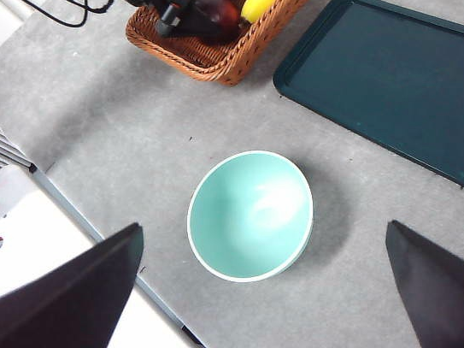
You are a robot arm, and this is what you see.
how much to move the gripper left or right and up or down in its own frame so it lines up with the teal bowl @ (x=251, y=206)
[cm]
1.4 centimetres to the left; 13.8 centimetres down
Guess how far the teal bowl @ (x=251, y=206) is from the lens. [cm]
about 40.5 centimetres
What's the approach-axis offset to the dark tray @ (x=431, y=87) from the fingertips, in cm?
about 28.7 centimetres
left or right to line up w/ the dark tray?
right
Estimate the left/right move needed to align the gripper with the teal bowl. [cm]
1.4 centimetres to the left
